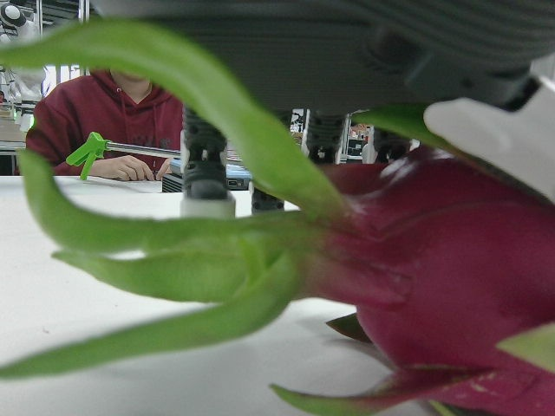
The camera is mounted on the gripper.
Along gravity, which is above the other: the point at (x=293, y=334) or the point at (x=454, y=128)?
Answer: the point at (x=454, y=128)
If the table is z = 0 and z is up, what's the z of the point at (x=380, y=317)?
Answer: ~5.2cm
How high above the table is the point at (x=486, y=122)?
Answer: ~10.5cm
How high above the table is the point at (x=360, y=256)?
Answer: ~6.9cm
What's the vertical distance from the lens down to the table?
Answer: ~10.2cm
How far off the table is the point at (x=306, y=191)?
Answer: ~8.5cm
